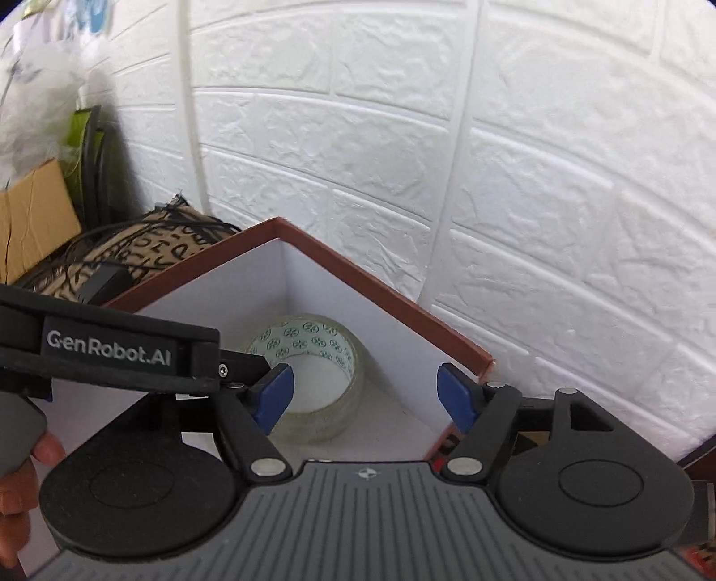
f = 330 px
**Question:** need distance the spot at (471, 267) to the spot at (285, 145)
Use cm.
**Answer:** Roughly 19.6 cm in a straight line.

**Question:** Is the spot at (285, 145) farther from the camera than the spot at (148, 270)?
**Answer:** no

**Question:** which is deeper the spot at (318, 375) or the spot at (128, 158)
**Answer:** The spot at (128, 158) is the farther one.

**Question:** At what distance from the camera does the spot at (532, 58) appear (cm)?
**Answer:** It's roughly 13.6 cm from the lens.

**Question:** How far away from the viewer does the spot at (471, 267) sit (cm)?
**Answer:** It's about 24.3 cm away.

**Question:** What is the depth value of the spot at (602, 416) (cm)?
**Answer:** It's 6.7 cm away.

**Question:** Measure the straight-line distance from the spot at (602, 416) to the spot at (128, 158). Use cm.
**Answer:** Approximately 80.4 cm.

